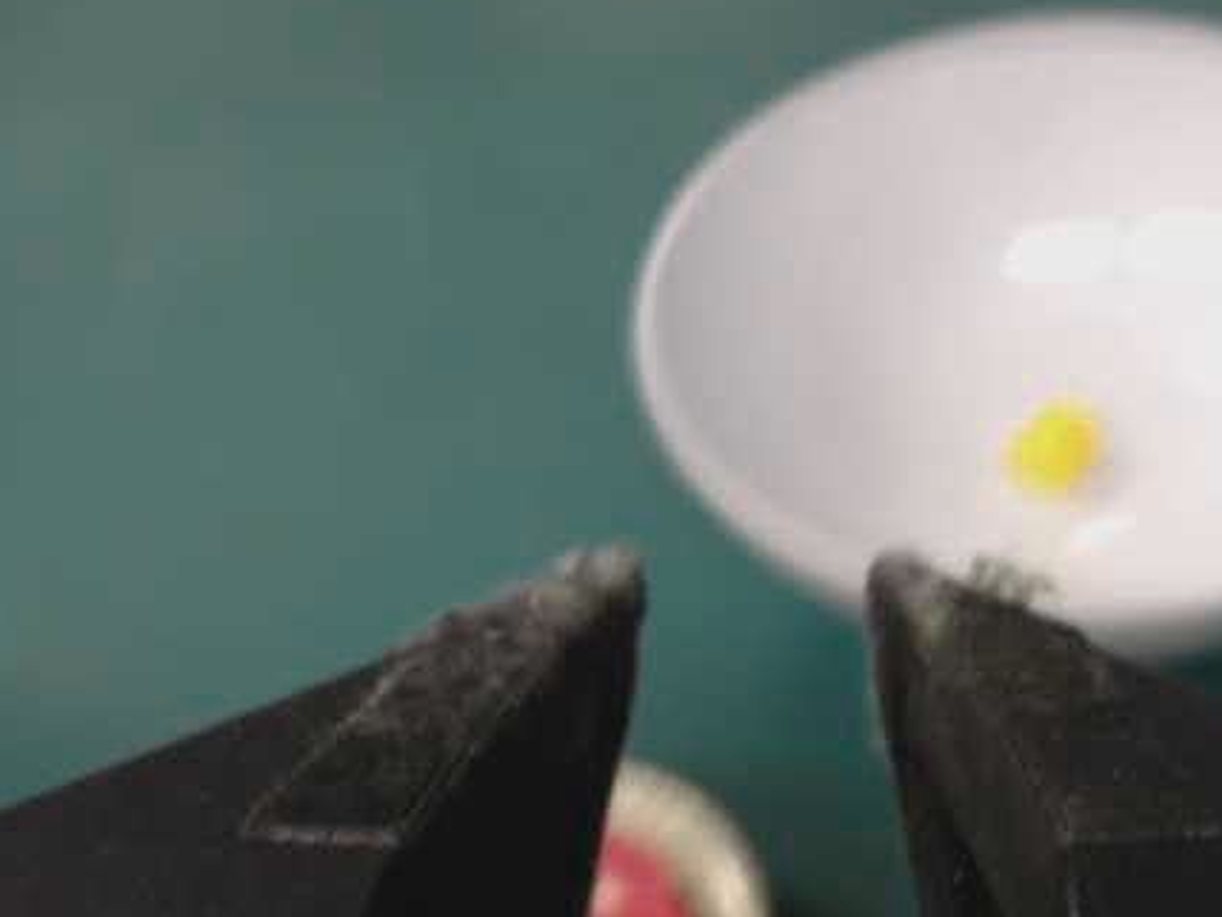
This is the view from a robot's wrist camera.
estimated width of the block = 1.8cm.
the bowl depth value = 37.3cm.
